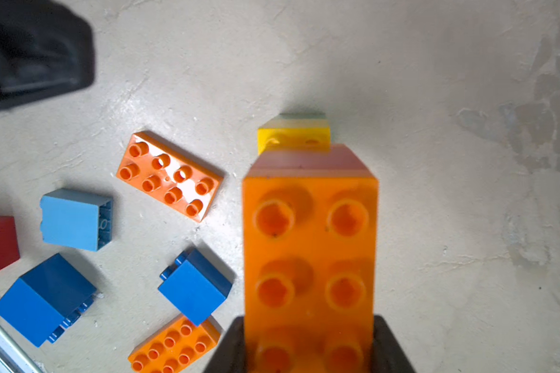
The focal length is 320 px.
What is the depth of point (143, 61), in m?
0.212
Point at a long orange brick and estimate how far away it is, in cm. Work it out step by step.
Location: (308, 250)
Edges: (244, 284), (373, 284)
Size in pixels = 373 - 244 = 129 px
Physical size ≈ 3.4 cm
Depth = focal length · physical size / size in pixels = 320 · 3.4 / 129 = 8.4 cm
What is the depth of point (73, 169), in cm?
22.7
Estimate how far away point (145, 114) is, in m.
0.218
